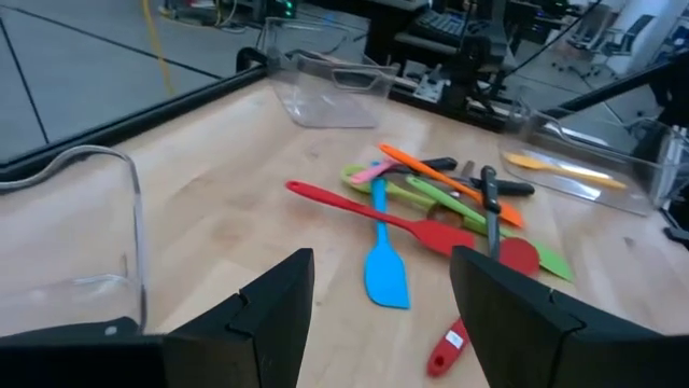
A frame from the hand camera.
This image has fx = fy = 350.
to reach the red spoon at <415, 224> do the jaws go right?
Yes.

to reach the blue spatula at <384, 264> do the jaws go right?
Yes.

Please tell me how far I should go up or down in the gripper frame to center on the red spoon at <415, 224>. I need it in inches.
3.8 inches down.

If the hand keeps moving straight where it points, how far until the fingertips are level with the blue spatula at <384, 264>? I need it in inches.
7.6 inches.

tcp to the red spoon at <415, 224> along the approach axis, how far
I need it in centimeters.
23.8 centimeters.

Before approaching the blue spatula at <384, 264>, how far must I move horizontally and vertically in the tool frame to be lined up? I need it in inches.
1.0 inches right, then 4.6 inches down.

